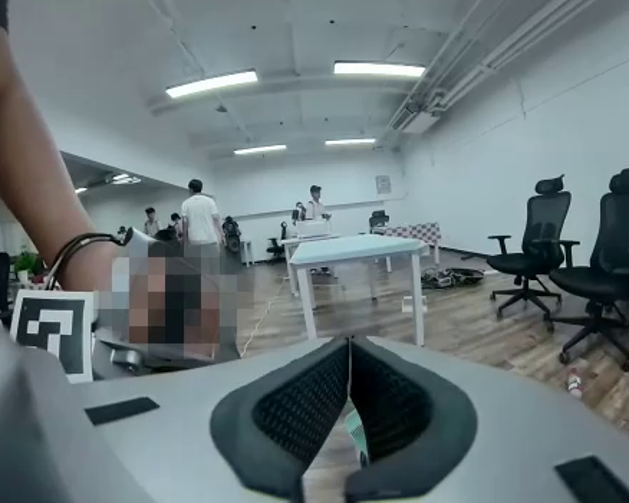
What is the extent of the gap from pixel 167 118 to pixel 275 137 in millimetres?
2441

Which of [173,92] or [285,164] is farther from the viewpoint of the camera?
[285,164]

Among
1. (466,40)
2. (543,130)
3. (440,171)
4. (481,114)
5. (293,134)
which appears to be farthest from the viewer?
(293,134)

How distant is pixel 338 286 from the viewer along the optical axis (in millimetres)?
3087

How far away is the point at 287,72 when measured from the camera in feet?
9.77

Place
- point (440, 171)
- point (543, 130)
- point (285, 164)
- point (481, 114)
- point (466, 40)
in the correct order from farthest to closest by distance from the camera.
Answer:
point (285, 164), point (440, 171), point (481, 114), point (466, 40), point (543, 130)

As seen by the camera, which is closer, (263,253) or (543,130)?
(543,130)

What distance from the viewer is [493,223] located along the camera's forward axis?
2710 mm

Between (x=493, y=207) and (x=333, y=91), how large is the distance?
343.1 centimetres

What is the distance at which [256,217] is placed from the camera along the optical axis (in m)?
5.92

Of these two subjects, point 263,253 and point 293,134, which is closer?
point 293,134

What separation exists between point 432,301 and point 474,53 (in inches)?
142.80

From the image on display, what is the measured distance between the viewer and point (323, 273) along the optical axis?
13.072 feet

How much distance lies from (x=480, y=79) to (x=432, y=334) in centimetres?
322.5

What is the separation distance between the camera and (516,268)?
1.25 meters

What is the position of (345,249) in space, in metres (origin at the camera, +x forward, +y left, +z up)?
(1.380, -0.196, 0.013)

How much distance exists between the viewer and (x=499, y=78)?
6.049 ft

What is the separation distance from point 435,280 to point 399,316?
866 mm

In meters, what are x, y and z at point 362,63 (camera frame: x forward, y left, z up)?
(1.990, -0.495, 2.223)

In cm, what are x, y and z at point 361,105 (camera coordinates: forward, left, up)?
(389.5, -90.1, 306.9)

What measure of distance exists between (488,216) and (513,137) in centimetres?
130.8

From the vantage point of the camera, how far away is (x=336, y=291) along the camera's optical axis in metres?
2.90

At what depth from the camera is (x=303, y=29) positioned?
2.08m
